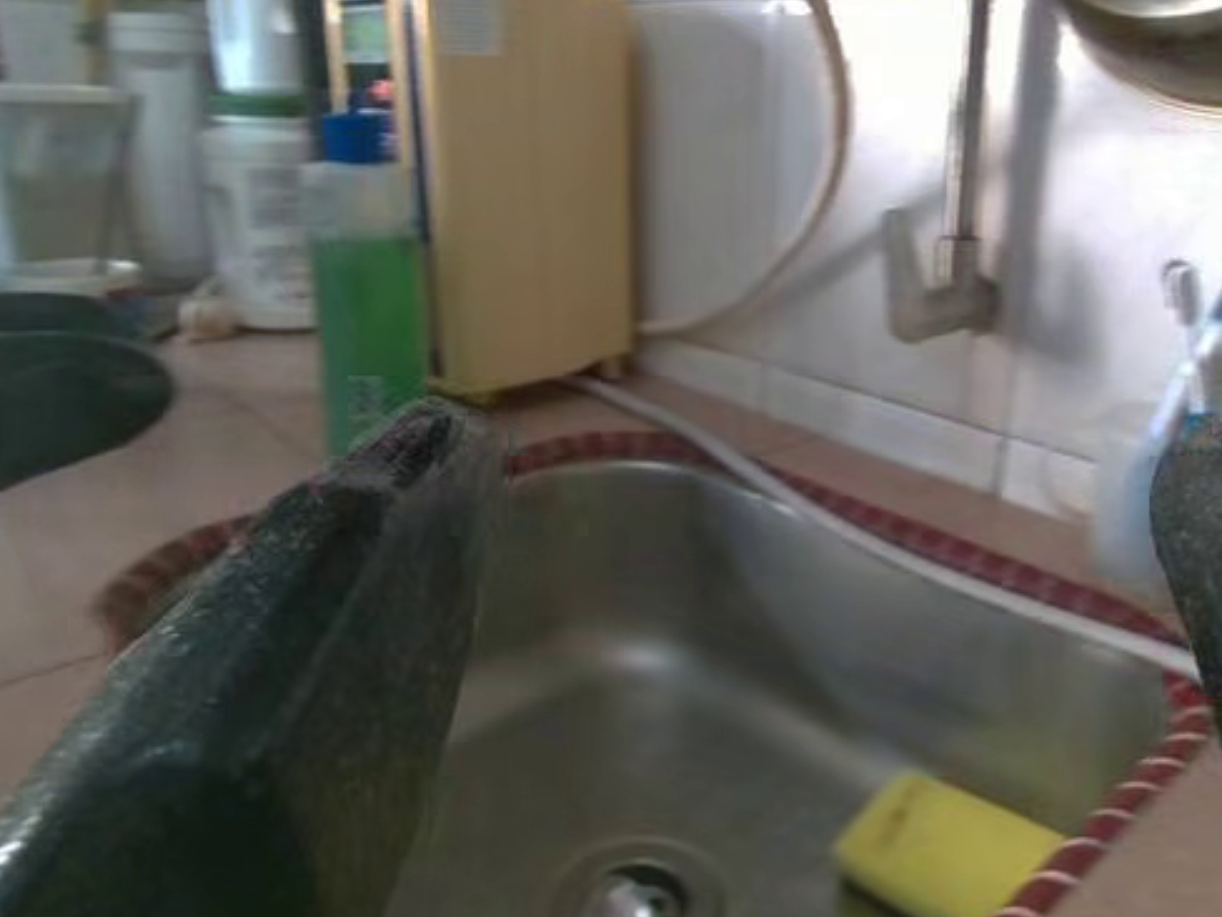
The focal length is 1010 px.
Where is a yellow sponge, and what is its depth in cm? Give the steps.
Position in the image: (945, 855)
Edge pixels: (905, 912), (976, 797)
Apparent size = sqrt((976 - 905)**2 + (912 - 797)**2) = 135 px
True size ~ 6.5 cm
Depth = focal length * true size / apparent size = 1010 * 6.5 / 135 = 48.6 cm
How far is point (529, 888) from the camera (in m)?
0.490
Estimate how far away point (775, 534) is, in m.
0.575
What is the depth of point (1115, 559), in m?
0.452
